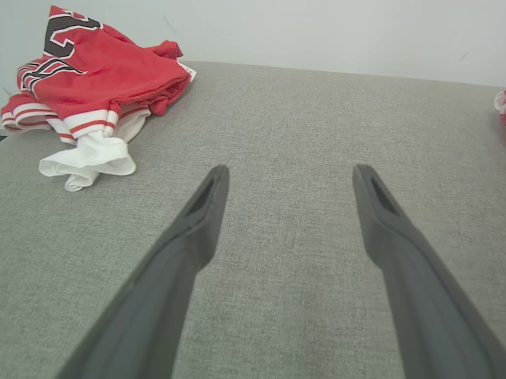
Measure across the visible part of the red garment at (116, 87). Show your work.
Real size ≈ 15.2 cm
Endpoints: (30, 61), (169, 104)
Apparent size = √((169 − 30)² + (104 − 61)²) = 145 px
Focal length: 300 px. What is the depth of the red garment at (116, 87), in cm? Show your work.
Distance from the camera = focal length × real size ÷ apparent size = 300 × 15.2 ÷ 145 = 31.4 cm
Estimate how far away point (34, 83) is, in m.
0.269
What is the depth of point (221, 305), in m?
0.172
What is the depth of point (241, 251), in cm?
19.6
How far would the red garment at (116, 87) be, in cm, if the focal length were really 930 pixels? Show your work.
Distance from the camera = focal length × real size ÷ apparent size = 930 × 15.2 ÷ 145 = 97.5 cm
